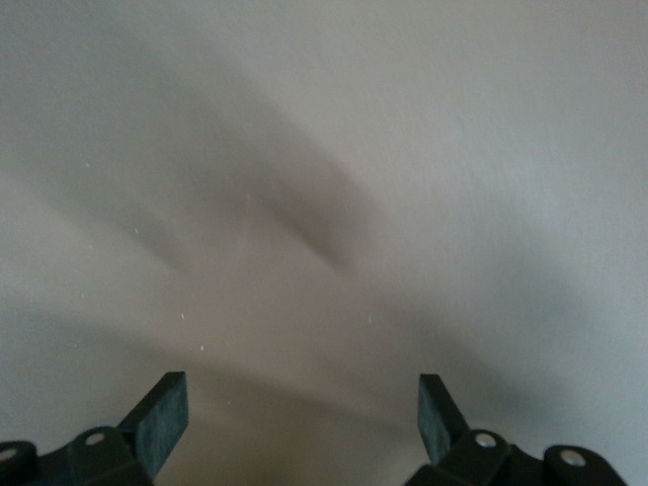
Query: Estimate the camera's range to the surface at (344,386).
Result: ~261 mm.
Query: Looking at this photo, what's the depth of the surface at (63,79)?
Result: ~192 mm.
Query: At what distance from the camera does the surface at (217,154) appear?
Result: ~204 mm.
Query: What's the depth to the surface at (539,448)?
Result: ~279 mm.
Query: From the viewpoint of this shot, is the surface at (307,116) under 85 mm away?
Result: No.
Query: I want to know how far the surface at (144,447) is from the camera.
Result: ~117 mm.
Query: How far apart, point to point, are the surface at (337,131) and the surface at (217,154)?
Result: ~64 mm.
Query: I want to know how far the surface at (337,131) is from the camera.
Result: ~198 mm.
